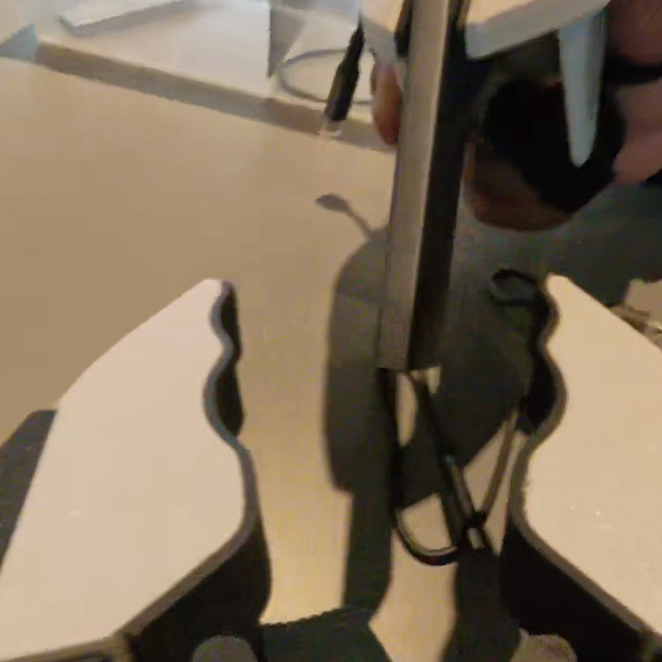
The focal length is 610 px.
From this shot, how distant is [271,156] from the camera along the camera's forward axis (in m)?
0.311

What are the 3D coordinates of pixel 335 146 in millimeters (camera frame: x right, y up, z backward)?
(4, 98, -323)

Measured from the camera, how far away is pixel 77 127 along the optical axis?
30.9cm

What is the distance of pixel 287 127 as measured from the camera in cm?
33.1

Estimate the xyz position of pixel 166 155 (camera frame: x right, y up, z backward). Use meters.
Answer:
(-0.077, 0.084, -0.302)

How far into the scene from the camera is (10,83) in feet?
1.068

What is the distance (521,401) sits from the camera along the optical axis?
224 millimetres

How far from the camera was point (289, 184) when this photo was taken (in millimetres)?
298

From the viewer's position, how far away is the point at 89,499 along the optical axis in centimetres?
7.8

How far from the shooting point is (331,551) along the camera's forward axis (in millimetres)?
181

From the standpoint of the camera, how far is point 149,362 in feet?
0.331
